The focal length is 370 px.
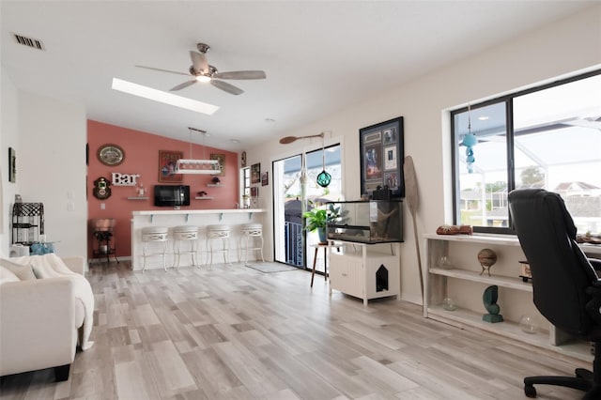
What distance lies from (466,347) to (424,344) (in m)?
0.29

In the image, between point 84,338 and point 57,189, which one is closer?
point 84,338

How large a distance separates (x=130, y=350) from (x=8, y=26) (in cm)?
362

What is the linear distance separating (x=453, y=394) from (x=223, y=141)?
23.3ft

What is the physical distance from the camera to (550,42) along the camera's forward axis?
286 cm

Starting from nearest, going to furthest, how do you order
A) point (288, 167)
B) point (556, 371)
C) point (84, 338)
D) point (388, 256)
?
point (556, 371), point (84, 338), point (388, 256), point (288, 167)

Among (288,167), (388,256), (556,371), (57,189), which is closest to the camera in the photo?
(556,371)

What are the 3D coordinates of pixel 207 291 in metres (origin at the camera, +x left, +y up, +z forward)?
(1.21, -1.19, 4.84)

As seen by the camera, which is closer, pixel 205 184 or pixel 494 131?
pixel 494 131

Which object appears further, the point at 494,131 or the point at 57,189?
the point at 57,189

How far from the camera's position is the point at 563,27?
9.12 ft

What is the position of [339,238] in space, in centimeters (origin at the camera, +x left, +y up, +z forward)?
(-49, -49, 470)

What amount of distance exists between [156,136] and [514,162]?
7.50 m

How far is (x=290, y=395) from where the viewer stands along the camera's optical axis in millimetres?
2133

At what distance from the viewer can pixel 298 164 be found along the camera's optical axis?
7949mm

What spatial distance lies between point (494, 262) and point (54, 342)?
3332 mm

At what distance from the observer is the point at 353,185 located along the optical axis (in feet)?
16.5

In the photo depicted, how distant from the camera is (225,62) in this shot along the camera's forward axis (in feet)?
13.5

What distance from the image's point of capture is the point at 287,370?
247 centimetres

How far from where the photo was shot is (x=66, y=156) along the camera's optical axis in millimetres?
6324

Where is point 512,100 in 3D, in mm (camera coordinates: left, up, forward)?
(-1862, 879, 3277)

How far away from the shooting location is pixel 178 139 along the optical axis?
28.7 ft

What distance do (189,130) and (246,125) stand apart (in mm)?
1803
